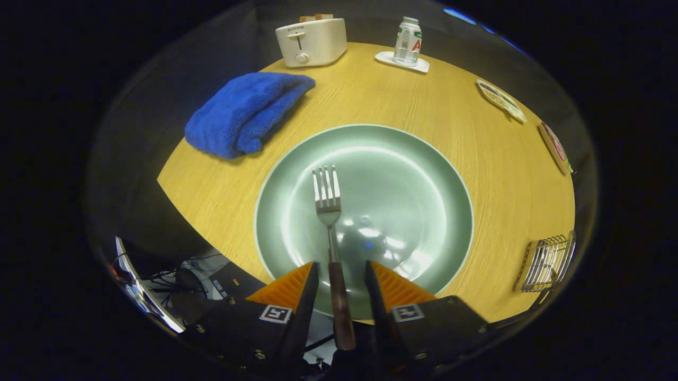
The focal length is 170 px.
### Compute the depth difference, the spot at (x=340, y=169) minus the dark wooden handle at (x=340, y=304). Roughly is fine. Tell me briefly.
It's 6 cm deeper.

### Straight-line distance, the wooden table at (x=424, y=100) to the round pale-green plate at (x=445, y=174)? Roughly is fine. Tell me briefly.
Somewhere around 18 cm.

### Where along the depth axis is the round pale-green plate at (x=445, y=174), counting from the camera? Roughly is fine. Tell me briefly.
The depth is 15 cm.

